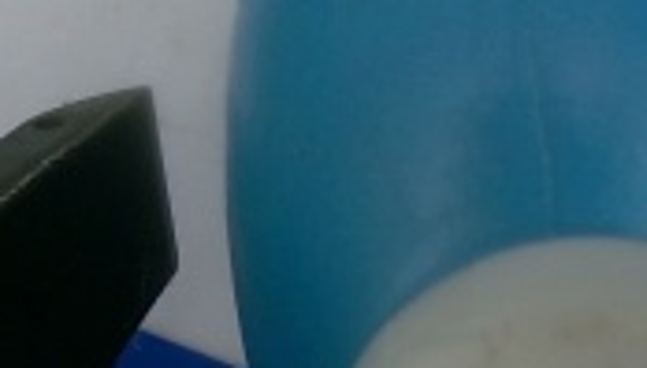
the spot at (184, 314) depth (from camera):
0.260 m
the spot at (50, 87) distance from viewpoint:
0.241 m
depth of the spot at (24, 50):
0.238 m
the spot at (172, 139) depth estimate:
0.240 m
